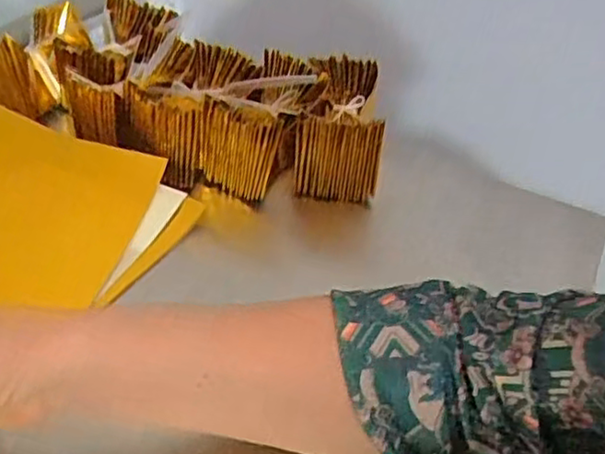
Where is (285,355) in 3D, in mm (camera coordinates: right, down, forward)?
(-8, 65, 347)

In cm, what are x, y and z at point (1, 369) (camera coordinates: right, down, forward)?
(-13.2, 6.3, 30.1)

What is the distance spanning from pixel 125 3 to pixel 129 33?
0.093 ft

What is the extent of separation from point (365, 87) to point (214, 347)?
0.305m

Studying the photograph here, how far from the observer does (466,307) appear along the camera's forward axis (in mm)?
359

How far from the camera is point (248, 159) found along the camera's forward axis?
20.89 inches

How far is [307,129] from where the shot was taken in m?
0.503

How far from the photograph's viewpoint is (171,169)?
1.799ft

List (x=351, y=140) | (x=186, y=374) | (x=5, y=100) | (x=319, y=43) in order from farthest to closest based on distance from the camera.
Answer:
(x=319, y=43), (x=5, y=100), (x=351, y=140), (x=186, y=374)

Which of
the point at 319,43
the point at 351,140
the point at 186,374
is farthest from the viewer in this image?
the point at 319,43

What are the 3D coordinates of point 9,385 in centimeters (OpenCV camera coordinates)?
(-12.9, 7.0, 30.3)

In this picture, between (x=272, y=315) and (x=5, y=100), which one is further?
(x=5, y=100)

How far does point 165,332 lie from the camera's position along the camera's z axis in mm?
333

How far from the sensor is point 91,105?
533 mm

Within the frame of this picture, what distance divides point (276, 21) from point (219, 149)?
0.390 m

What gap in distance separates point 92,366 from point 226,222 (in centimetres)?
24.2

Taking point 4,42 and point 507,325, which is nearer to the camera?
point 507,325

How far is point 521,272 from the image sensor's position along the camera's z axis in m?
0.607

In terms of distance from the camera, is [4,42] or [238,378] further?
[4,42]

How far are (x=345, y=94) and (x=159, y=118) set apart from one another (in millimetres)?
158

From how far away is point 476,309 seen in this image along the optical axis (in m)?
0.359

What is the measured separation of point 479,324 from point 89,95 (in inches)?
13.65

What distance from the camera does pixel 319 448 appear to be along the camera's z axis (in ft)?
1.202
